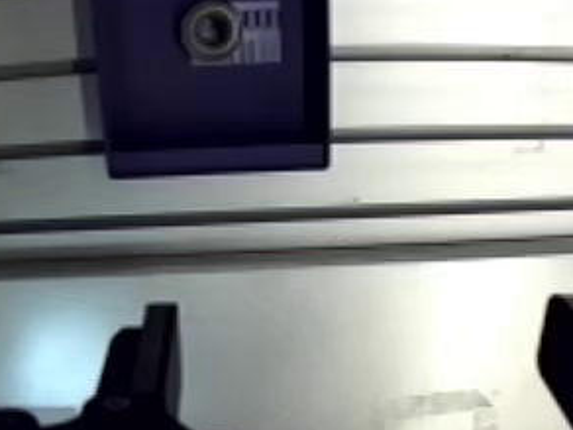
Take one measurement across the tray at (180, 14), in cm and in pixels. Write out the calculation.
Physical span ~ 12.7 cm
Edge pixels: (93, 16), (326, 12)
Span in the image = sqrt((326 - 93)**2 + (16 - 12)**2) = 233 px
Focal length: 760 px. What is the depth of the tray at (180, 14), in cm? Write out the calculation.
Distance = focal length * physical span / span in the image = 760 * 12.7 / 233 = 41.4 cm
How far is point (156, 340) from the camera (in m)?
0.14
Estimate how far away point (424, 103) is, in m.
0.43
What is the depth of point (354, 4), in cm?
41.1
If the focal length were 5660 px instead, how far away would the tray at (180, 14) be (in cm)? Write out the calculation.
Distance = focal length * physical span / span in the image = 5660 * 12.7 / 233 = 308.5 cm
